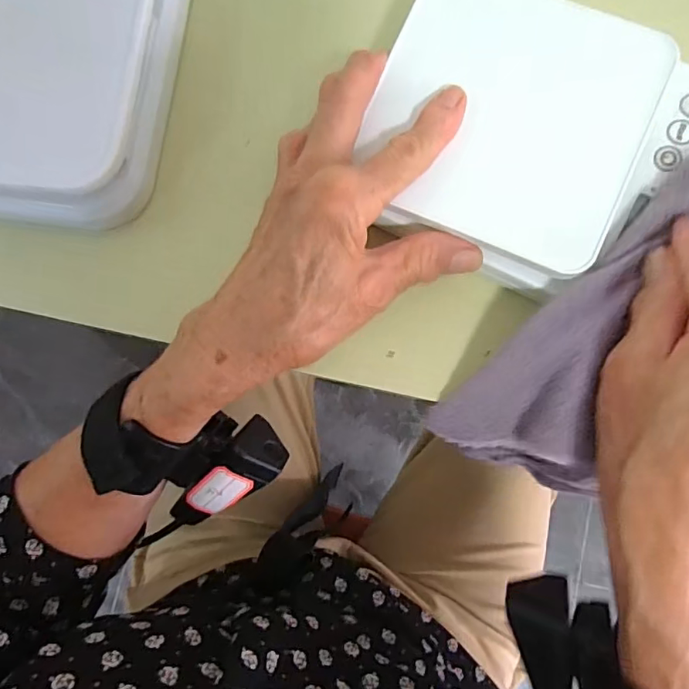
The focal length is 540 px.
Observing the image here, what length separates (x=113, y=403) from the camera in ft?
0.832

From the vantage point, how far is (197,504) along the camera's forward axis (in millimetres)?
288

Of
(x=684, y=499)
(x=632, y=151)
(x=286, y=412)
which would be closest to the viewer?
(x=684, y=499)

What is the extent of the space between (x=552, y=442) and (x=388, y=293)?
0.326 ft

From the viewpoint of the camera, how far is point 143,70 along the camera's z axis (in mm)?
280

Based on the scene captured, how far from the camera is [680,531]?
193mm

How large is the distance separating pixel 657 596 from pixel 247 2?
1.161ft

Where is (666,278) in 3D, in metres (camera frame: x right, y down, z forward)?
(0.137, -0.028, 0.229)

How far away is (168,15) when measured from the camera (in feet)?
0.965

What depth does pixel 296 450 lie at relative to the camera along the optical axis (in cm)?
53.8

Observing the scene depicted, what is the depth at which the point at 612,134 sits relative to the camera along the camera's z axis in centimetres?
24.7

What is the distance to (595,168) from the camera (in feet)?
0.812

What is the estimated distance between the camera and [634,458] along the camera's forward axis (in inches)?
7.86

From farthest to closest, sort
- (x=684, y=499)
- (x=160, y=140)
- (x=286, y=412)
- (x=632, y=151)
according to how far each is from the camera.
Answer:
(x=286, y=412) → (x=160, y=140) → (x=632, y=151) → (x=684, y=499)

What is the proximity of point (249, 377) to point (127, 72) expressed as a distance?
0.575 feet

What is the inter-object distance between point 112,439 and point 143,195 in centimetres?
13.1

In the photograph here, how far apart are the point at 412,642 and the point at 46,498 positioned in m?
0.256

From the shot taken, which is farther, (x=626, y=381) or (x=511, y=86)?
(x=511, y=86)

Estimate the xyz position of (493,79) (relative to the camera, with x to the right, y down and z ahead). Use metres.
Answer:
(0.072, -0.126, 0.260)

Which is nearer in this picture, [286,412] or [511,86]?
[511,86]

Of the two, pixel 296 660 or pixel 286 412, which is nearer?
pixel 296 660

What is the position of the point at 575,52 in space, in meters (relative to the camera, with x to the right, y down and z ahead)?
(0.108, -0.137, 0.254)
